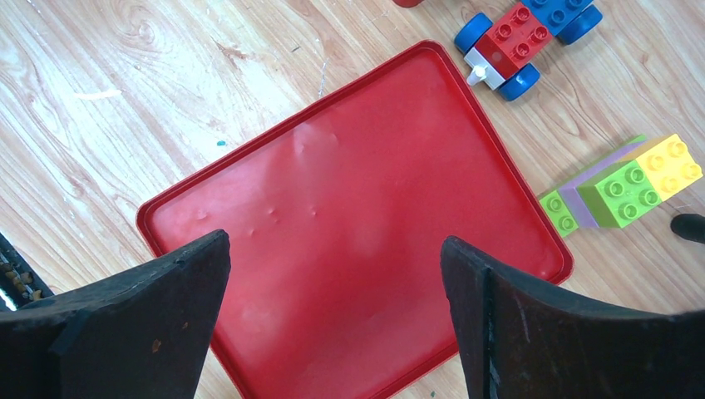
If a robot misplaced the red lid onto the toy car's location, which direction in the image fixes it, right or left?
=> left
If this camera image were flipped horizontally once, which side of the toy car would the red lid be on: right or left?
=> right
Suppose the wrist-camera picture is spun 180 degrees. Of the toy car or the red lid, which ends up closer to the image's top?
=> the red lid
